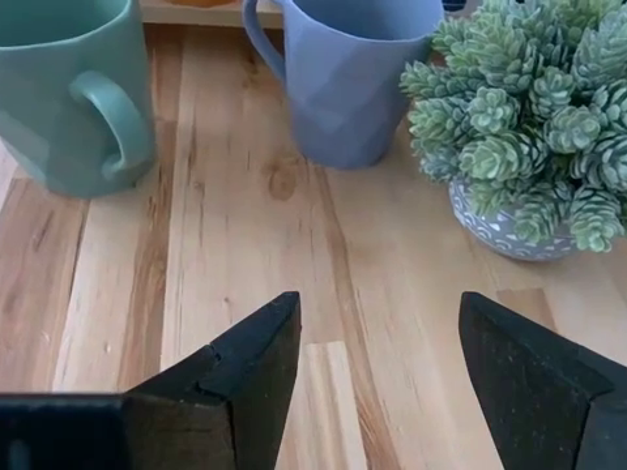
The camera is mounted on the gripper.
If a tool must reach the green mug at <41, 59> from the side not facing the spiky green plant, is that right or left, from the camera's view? left
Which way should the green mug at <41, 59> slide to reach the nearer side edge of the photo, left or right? left
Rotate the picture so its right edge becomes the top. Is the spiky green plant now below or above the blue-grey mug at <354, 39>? above
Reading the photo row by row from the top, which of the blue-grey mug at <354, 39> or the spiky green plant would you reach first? the blue-grey mug
